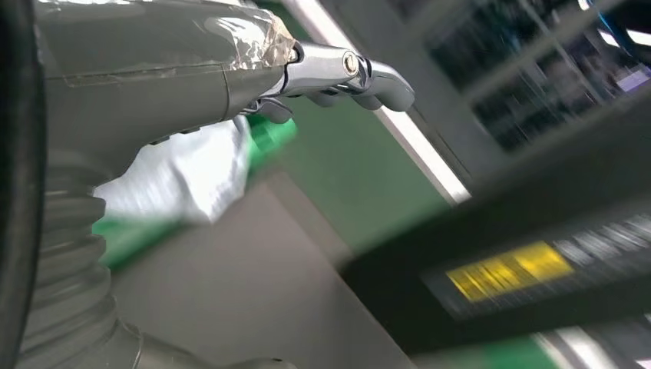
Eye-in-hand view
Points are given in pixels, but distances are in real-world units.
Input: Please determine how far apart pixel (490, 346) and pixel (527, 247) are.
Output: 12.2 cm
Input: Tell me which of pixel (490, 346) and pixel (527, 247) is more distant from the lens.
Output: Pixel (490, 346)
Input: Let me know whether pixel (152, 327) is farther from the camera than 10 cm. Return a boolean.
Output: True
